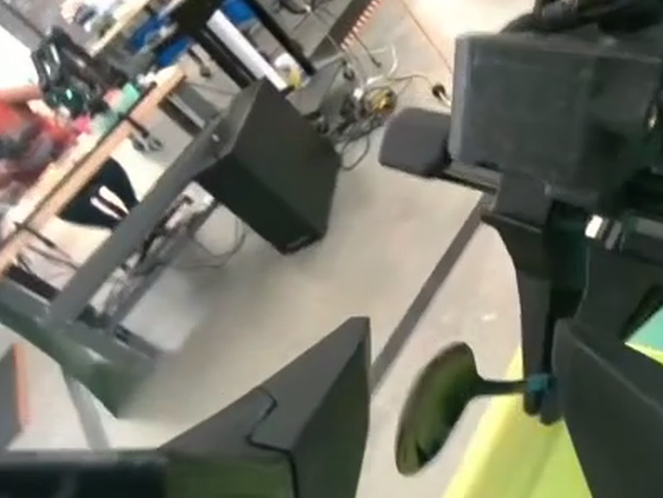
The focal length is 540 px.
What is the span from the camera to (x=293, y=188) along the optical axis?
2405 millimetres

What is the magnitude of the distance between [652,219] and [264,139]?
7.513 feet

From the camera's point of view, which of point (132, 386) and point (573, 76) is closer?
point (573, 76)

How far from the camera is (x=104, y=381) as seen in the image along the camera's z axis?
2741 millimetres

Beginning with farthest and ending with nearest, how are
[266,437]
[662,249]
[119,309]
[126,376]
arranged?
[119,309], [126,376], [662,249], [266,437]

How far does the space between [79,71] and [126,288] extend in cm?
112.2

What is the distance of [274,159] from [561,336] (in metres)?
2.329

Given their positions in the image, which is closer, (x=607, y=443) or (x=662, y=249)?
(x=607, y=443)

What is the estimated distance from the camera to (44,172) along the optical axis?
124.98 inches

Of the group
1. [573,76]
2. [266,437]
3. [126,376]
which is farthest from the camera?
[126,376]

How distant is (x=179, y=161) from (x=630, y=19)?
2553mm

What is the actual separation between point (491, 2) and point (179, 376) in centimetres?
240.4

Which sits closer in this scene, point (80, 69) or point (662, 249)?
point (662, 249)

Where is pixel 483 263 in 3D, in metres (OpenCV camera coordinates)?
(0.486, 0.045, 1.679)

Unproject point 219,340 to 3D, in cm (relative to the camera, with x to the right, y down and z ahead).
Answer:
(-48.4, 40.5, 251.7)

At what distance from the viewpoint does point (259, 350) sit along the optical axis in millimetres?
2251

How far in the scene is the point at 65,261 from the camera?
10.155ft

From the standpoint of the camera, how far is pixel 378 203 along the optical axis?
2.329m

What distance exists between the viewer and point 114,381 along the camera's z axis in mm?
2774

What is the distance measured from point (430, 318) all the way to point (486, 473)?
1.402 metres

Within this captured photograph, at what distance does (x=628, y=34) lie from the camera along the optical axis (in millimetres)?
150

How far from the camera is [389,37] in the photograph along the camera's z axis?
3354 millimetres

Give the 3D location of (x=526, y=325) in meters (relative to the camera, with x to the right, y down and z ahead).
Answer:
(0.071, 0.028, 0.190)
